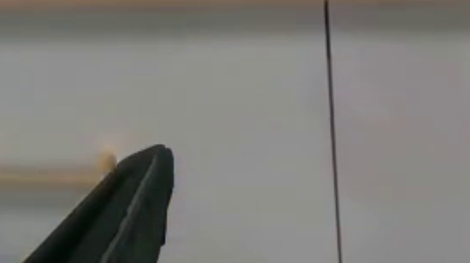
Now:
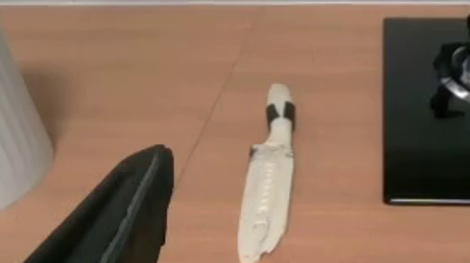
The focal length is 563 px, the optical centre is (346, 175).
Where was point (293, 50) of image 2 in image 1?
out of view
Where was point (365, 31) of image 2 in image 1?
out of view
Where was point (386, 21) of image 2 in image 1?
out of view
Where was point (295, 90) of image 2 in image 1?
out of view
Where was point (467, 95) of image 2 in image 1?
out of view
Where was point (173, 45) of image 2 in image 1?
out of view
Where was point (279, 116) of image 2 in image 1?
out of view
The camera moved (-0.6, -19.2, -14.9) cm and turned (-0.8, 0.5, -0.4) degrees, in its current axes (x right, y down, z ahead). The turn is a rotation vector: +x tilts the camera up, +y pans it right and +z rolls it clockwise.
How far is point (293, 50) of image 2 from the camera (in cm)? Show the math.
Same point in image 1: out of view, so can't triangulate
Estimated depth ≈ 73.4 cm
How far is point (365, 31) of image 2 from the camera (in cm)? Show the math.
Same point in image 1: out of view, so can't triangulate
Estimated depth ≈ 78.4 cm
